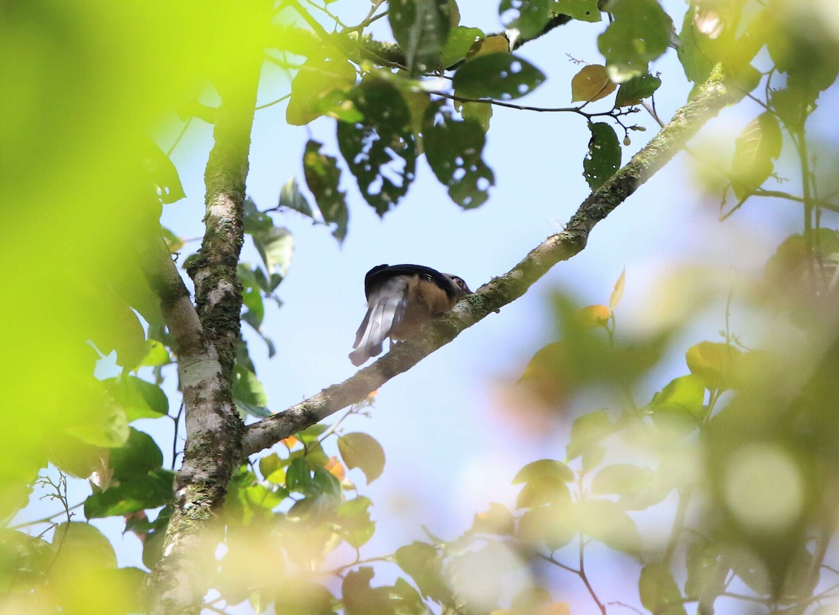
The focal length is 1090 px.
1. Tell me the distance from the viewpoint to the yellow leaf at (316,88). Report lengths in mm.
The yellow leaf at (316,88) sits about 1028 millimetres away.
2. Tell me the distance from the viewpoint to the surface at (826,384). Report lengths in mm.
The surface at (826,384) sits about 844 millimetres away.
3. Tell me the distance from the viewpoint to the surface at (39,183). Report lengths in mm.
The surface at (39,183) sits about 699 millimetres away.
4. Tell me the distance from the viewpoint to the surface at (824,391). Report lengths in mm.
The surface at (824,391) sits about 844 millimetres away.
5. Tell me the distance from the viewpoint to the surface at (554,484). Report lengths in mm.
The surface at (554,484) sits about 1190 millimetres away.
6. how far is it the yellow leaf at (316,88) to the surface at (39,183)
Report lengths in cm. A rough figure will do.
Estimated: 38 centimetres.
